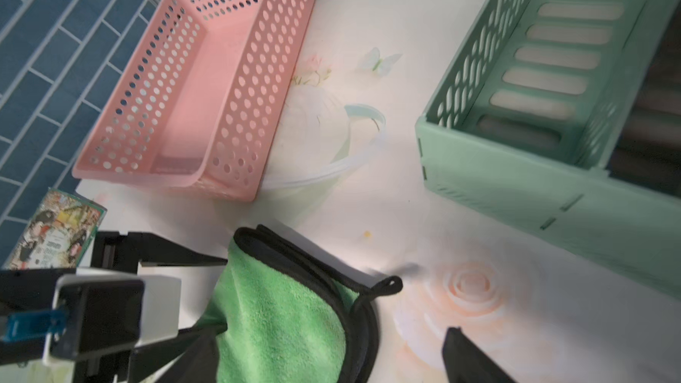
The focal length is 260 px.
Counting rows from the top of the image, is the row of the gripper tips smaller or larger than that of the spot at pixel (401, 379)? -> The row number is smaller for the gripper tips.
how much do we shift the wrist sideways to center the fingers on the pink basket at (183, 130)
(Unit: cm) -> Around 22.8 centimeters to the left.
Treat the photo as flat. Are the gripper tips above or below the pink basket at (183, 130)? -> The gripper tips appear below the pink basket at (183, 130) in the photo.
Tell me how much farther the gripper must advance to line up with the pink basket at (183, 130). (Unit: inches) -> 13.7 inches more.
